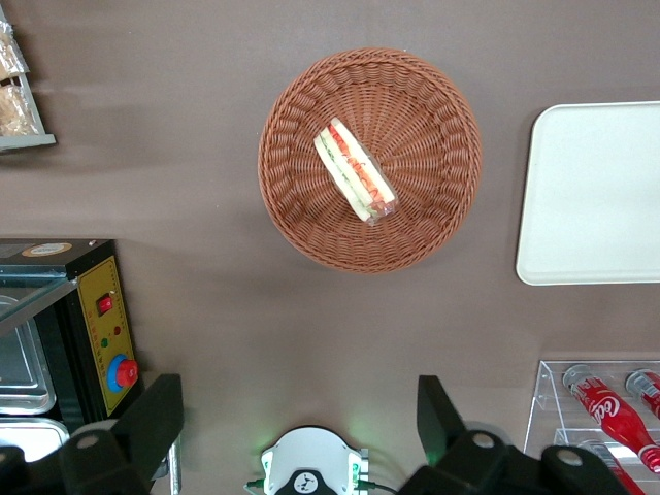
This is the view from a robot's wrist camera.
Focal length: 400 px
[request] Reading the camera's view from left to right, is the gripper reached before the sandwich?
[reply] yes
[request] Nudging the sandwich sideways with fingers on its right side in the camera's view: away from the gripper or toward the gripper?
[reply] toward the gripper
